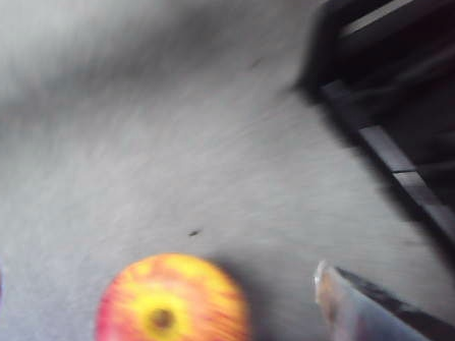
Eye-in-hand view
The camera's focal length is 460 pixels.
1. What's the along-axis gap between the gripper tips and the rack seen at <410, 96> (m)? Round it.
I'd say 0.14 meters.
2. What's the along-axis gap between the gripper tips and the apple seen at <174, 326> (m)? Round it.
I'd say 0.06 meters.
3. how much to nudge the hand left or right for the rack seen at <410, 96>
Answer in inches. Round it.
It comes to 5 inches right.
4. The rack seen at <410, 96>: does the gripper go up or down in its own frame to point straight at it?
You'd move up.
